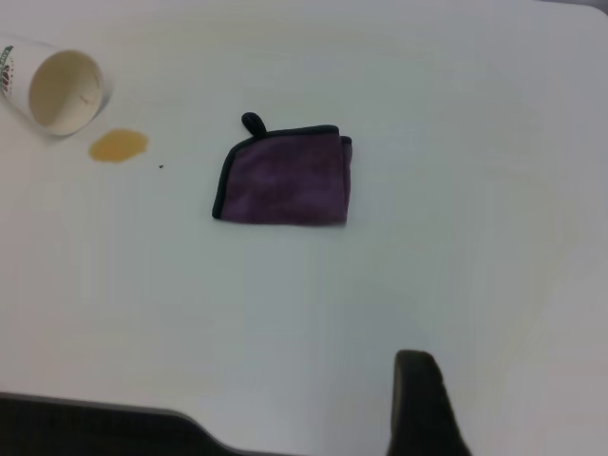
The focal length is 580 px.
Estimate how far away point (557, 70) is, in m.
0.681
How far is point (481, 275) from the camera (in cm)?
53.4
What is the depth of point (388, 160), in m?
0.605
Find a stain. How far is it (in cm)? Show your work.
Pixel: (119, 144)
Edge pixels: (91, 145), (146, 145)
Size in the image = 146 - 91 = 55 px
Physical size ≈ 5.7 cm
Depth = focal length · physical size / size in the image = 580 · 5.7 / 55 = 60.1 cm
